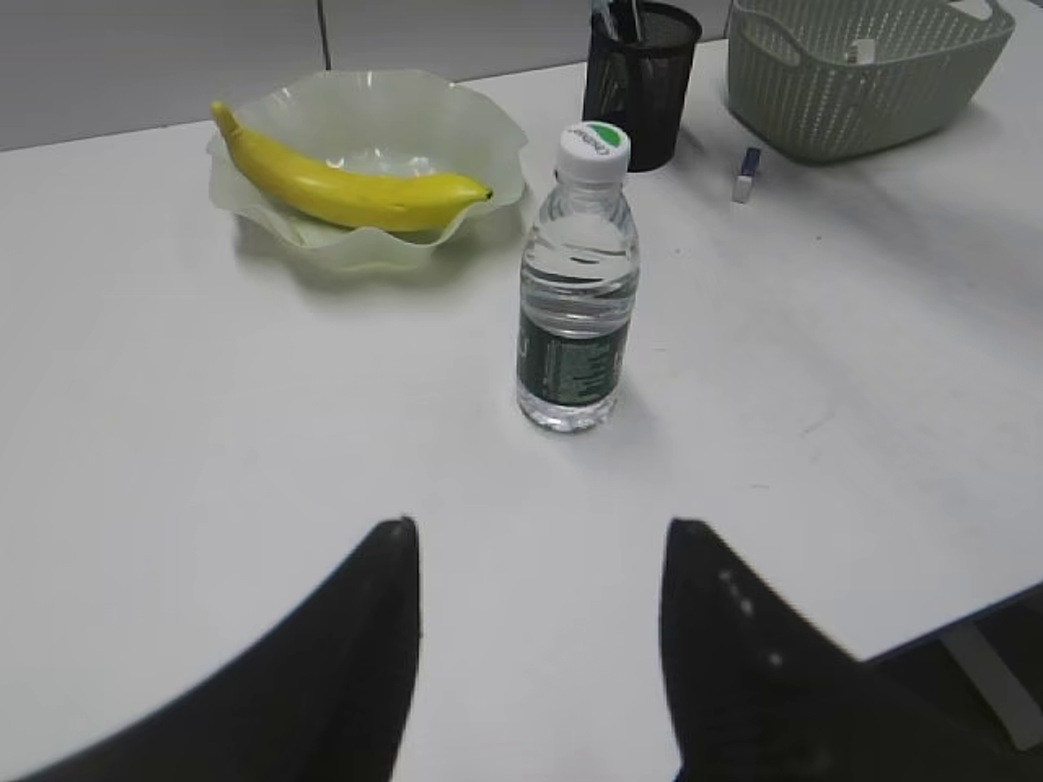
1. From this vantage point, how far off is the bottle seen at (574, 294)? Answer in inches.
14.9 in
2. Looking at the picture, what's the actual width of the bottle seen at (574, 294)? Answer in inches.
2.2 in
